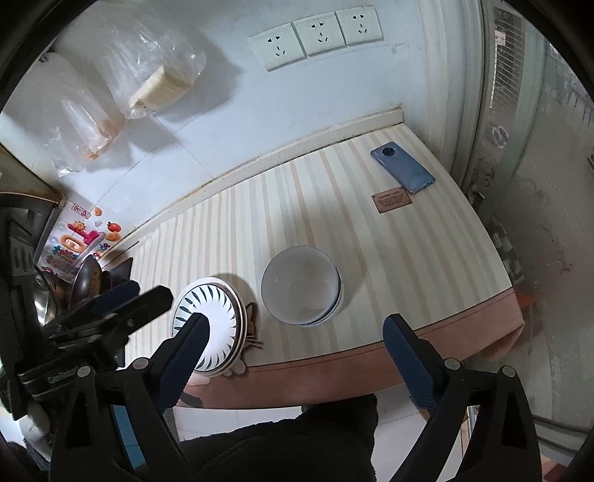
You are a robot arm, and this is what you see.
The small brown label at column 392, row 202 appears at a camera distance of 0.426 m.
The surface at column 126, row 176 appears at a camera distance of 0.492 m.
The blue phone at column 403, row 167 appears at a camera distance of 0.443 m.
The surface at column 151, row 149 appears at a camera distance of 0.454 m.
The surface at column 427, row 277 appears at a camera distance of 0.346 m.
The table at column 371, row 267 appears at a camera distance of 0.391 m.
